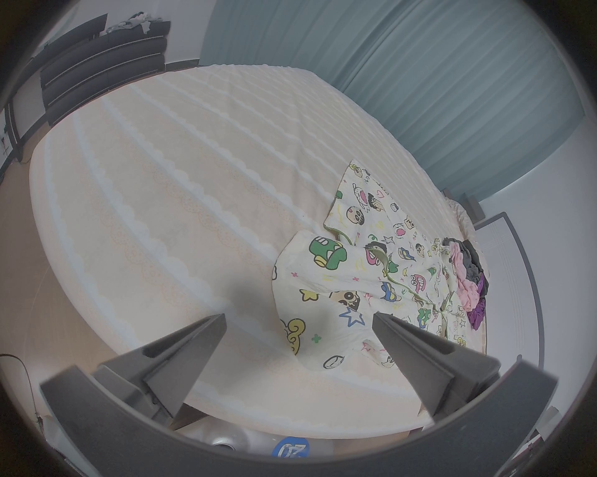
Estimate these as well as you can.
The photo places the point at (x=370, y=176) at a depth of 37 cm.
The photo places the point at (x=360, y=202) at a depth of 30 cm.
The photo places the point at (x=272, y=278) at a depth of 17 cm.
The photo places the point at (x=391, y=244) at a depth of 30 cm.
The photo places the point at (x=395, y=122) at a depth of 102 cm.
